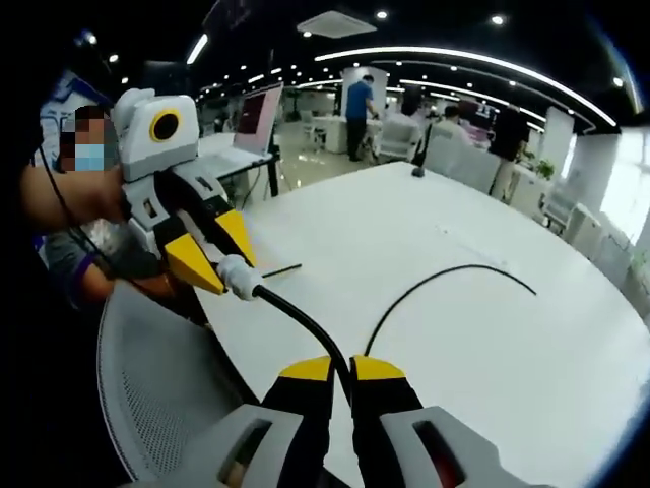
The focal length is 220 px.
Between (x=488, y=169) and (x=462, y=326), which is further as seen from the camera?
(x=488, y=169)

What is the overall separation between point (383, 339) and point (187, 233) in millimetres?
308

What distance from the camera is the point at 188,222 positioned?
16.4cm

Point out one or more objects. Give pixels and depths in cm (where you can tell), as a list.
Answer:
- mesh chair [164, 386]
- cable [297, 312]
- gland [235, 276]: 12.6 cm

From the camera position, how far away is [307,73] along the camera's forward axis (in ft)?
15.018

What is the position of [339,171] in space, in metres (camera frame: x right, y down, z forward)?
(0.090, -1.257, 3.162)

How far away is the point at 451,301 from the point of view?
0.378 m

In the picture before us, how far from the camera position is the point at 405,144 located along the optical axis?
2570 millimetres

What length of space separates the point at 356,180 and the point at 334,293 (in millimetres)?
615

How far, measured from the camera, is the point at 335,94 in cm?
471.3

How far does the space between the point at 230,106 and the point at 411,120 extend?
4679 mm

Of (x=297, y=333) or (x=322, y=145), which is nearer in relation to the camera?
(x=297, y=333)

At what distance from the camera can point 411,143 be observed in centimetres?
253.6

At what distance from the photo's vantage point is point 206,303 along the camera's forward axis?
14.06 inches

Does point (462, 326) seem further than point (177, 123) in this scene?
Yes

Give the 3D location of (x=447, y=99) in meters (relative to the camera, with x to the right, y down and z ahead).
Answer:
(3.135, -4.242, 4.195)

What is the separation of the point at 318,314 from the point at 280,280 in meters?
0.112

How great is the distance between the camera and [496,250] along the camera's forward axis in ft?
1.687
